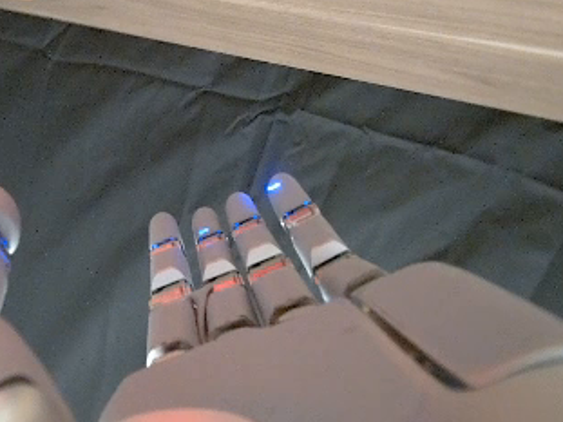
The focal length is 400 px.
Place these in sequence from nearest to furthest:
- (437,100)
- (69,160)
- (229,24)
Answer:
(229,24), (437,100), (69,160)

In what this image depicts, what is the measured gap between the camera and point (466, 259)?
23.23 inches

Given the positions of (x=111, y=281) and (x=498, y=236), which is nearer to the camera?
(x=498, y=236)

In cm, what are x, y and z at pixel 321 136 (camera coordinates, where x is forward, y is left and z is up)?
(59.7, -4.9, 9.4)

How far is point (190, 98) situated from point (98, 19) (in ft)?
0.567

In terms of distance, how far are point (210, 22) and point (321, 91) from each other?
181mm

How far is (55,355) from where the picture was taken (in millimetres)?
676

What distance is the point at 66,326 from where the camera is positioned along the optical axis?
668 millimetres

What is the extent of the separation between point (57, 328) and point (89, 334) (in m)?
0.070

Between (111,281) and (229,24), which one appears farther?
(111,281)

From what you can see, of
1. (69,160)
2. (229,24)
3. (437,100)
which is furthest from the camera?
(69,160)

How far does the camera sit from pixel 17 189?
2.154ft

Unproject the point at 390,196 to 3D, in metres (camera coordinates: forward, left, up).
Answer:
(0.595, -0.140, 0.016)

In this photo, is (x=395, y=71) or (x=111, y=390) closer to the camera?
(x=395, y=71)

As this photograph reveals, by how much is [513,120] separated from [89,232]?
62.5 centimetres

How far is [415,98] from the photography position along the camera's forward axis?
579 mm

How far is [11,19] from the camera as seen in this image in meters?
0.635

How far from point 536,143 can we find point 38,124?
0.727m

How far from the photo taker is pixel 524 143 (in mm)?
569

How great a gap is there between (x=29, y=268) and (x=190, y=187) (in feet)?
1.147

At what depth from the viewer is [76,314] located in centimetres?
66.4

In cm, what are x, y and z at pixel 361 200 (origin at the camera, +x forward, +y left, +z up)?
(60.0, -10.4, 1.2)

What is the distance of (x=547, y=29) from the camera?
13.13 inches
